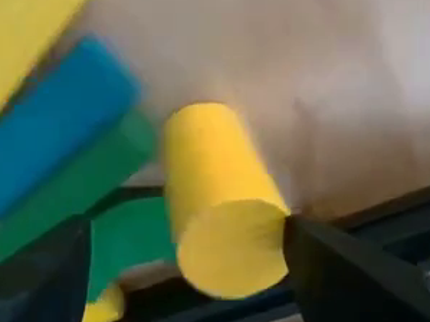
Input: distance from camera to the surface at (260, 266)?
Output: 10.7 centimetres
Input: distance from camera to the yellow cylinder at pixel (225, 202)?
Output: 9.8 centimetres
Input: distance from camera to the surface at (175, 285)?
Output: 17.3 centimetres
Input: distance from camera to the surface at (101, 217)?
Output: 14.5 centimetres
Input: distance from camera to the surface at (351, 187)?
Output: 16.7 centimetres
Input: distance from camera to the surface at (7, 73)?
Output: 12.2 centimetres
